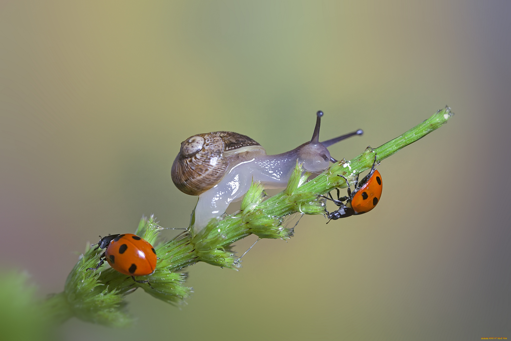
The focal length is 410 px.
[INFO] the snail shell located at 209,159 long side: 1.1 centimeters.
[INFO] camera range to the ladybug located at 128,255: 4.3 centimeters.
